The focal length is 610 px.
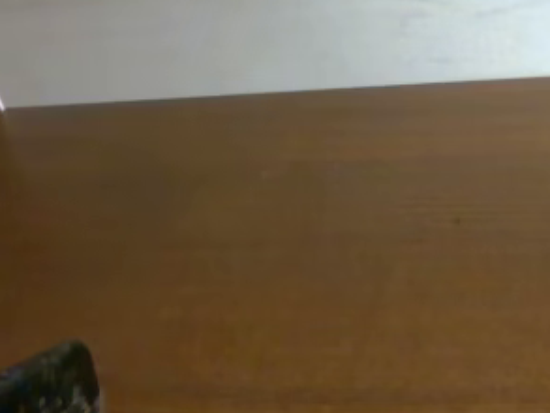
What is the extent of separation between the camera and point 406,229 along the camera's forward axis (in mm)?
407

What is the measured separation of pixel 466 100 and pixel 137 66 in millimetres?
357

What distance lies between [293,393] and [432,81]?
39.0 cm

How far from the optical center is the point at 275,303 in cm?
37.9

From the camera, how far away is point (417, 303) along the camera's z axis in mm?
349

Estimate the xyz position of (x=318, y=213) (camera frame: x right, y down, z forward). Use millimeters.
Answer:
(33, 5, 449)

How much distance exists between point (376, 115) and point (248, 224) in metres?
0.184

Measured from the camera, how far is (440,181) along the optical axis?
0.449m

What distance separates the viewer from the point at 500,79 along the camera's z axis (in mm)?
575

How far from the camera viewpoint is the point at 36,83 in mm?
742

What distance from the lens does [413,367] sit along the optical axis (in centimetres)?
31.1

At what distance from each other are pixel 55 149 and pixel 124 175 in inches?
4.60

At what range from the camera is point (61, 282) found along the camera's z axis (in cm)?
44.9

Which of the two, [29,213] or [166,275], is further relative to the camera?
[29,213]

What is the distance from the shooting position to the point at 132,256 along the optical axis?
45.6 cm

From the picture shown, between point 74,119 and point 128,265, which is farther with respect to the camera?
point 74,119

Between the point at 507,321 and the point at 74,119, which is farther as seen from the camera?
the point at 74,119

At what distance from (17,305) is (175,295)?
0.347 ft

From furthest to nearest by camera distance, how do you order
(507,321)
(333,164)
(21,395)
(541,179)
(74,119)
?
(74,119), (333,164), (541,179), (507,321), (21,395)

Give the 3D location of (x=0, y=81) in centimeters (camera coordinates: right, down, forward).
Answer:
(-30.3, -14.3, 75.4)

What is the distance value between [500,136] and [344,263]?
19.3 cm

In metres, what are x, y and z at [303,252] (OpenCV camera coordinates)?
(0.020, 0.030, 0.414)

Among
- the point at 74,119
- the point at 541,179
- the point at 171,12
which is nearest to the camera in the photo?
the point at 541,179
